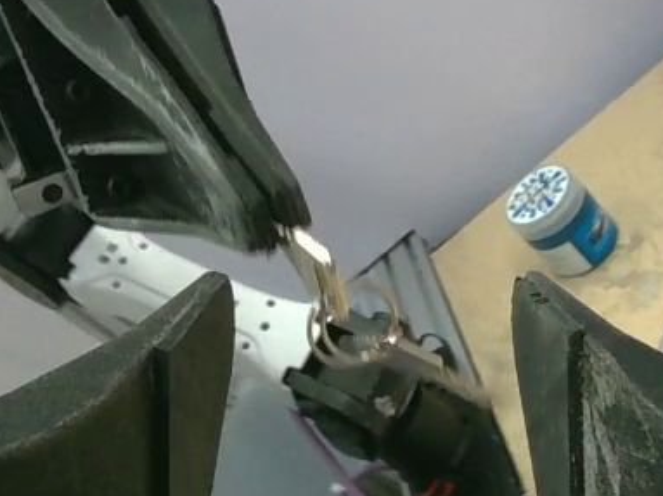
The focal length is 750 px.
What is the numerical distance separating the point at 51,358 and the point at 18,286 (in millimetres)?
491

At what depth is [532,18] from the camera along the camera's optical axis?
2.300ft

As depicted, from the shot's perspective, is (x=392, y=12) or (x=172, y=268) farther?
(x=392, y=12)

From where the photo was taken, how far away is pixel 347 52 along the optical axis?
70.6 cm

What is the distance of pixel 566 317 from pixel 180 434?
60 millimetres

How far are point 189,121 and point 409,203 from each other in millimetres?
634

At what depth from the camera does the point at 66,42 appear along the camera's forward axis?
186mm

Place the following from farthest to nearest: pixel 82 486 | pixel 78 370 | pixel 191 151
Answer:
pixel 191 151 → pixel 78 370 → pixel 82 486

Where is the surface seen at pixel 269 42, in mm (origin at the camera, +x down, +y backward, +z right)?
(-192, -697, -57)

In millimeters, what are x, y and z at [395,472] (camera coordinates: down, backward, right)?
(164, -556, 48)

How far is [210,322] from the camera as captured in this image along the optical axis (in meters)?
0.128

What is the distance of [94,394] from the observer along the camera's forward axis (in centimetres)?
8.8

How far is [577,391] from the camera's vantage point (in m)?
0.102

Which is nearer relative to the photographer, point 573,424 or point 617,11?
point 573,424

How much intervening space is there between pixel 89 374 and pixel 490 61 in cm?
68.3

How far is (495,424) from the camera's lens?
0.570 m

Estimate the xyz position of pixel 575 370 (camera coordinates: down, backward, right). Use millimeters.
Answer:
(17, -101, 33)

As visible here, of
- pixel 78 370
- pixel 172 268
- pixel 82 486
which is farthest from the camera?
pixel 172 268

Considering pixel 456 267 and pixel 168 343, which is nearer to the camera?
pixel 168 343

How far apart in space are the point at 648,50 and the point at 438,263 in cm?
30.1

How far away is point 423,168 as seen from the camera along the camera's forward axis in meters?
0.777

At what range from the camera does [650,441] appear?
75 mm

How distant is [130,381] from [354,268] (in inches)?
29.40
